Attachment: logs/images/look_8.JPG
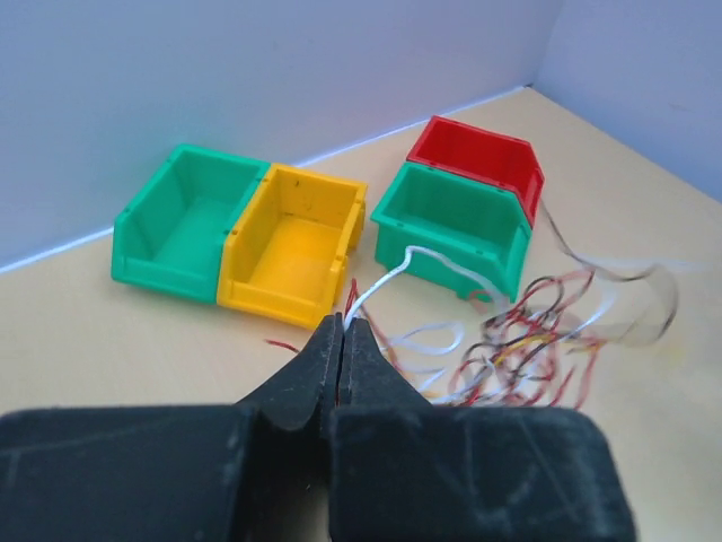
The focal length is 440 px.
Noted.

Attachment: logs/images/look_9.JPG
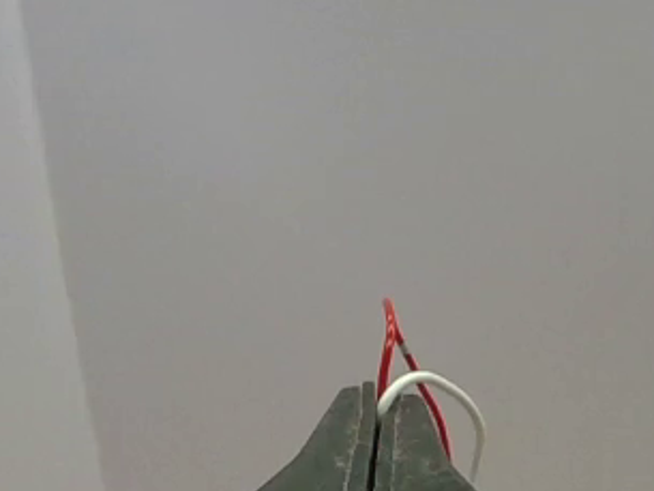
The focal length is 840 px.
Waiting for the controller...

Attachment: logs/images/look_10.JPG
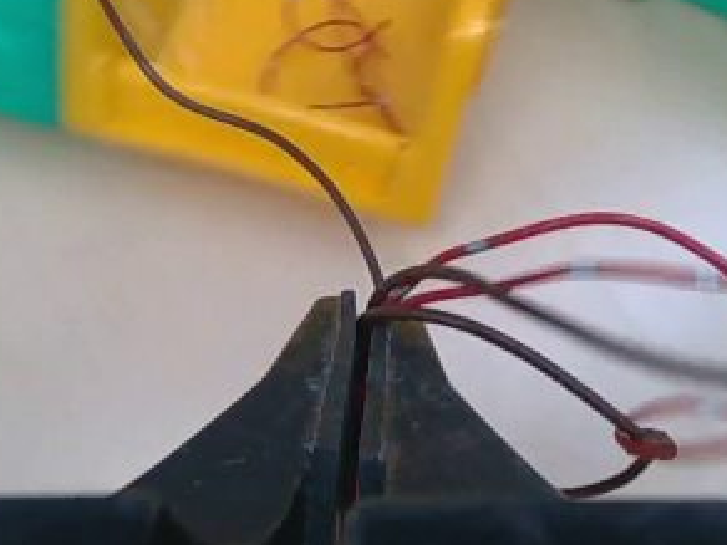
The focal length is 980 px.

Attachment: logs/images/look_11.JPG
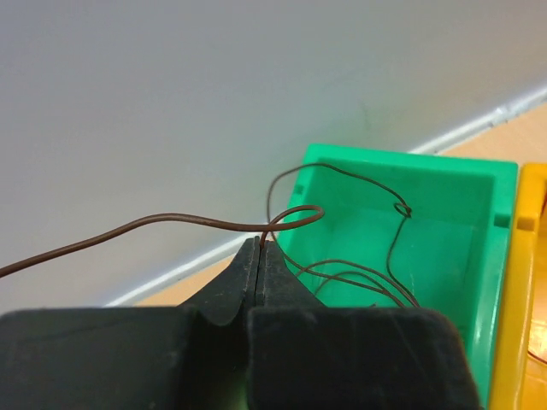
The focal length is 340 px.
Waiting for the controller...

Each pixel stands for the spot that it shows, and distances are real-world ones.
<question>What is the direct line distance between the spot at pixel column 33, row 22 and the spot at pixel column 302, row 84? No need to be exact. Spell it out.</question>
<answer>Thirteen centimetres.</answer>
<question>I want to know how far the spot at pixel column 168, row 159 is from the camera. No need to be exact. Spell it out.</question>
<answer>Twenty-one centimetres.</answer>
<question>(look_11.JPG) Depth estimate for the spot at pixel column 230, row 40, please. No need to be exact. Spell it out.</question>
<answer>Sixteen centimetres.</answer>
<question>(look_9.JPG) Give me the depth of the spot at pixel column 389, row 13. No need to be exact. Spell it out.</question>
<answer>Sixty-two centimetres.</answer>
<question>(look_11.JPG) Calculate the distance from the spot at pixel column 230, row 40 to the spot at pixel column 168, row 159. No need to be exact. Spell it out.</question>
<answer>Eight centimetres.</answer>
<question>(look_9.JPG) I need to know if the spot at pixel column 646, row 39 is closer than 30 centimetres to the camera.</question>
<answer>No.</answer>
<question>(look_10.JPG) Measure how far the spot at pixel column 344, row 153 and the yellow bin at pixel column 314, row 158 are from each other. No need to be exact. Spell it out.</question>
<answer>One centimetre.</answer>
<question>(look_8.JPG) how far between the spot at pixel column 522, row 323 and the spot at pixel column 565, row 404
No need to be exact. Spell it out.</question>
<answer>Ten centimetres.</answer>
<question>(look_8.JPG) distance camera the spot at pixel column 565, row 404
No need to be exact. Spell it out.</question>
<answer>Forty-four centimetres.</answer>
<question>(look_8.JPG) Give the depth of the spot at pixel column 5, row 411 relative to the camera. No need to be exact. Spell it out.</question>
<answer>Forty centimetres.</answer>
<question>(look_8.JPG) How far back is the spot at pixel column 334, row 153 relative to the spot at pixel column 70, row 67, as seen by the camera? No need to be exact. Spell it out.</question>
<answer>Twenty-seven centimetres.</answer>
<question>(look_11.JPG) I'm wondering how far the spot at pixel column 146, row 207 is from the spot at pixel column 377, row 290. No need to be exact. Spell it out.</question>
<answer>Eighteen centimetres.</answer>
